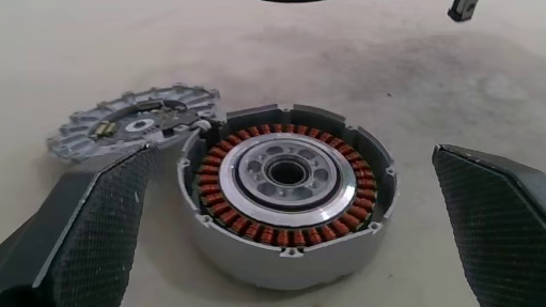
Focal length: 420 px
will need to grip the squat silver motor housing, how wide is it
Use cm. Leave out the unit. Answer: 8.7
From where this photo was taken, how far away is the squat silver motor housing (cm)? Leave out the unit. Answer: 14.7
